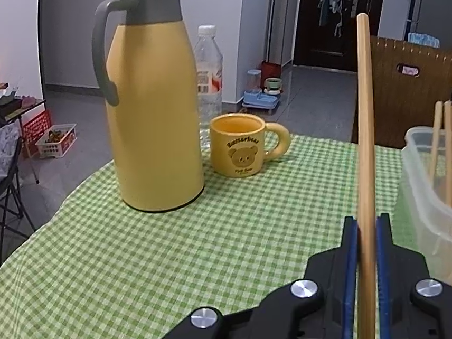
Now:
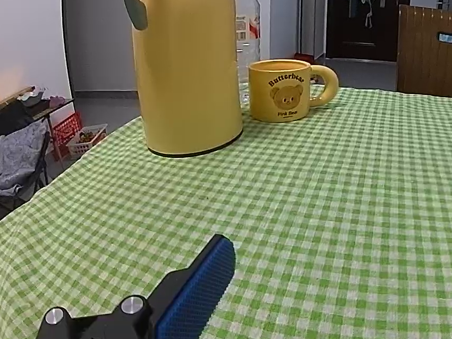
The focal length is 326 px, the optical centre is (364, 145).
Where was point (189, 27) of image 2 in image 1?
[156, 106]
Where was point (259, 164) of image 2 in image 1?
[218, 226]
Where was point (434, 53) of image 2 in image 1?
[394, 83]
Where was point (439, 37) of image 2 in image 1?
[400, 69]
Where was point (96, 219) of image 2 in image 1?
[87, 274]
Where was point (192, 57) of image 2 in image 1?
[159, 132]
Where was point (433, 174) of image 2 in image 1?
hidden
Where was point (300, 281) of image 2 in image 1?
hidden
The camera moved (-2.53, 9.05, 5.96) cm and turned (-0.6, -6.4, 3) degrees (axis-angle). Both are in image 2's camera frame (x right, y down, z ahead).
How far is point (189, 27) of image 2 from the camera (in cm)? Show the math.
Same point in image 1: (156, 106)
Lens distortion: too large to triangulate
Depth ≈ 30.3 cm
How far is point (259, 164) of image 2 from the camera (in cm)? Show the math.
Same point in image 1: (218, 226)
Lens distortion: too large to triangulate
Depth ≈ 35.2 cm
